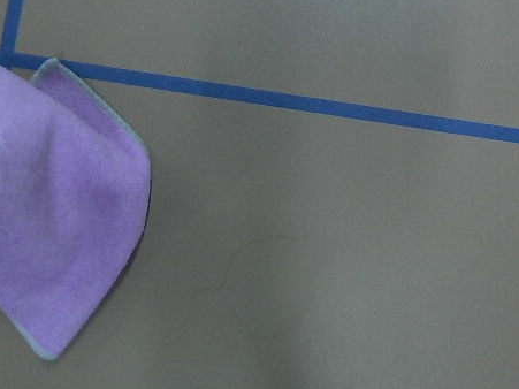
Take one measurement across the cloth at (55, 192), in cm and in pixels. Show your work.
True span ≈ 19.6 cm
Edges: (55, 60), (55, 358)
Span in pixels = 358 − 60 = 298 px
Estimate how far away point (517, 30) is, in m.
0.37
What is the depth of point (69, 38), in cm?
36.4
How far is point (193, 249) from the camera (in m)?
0.36
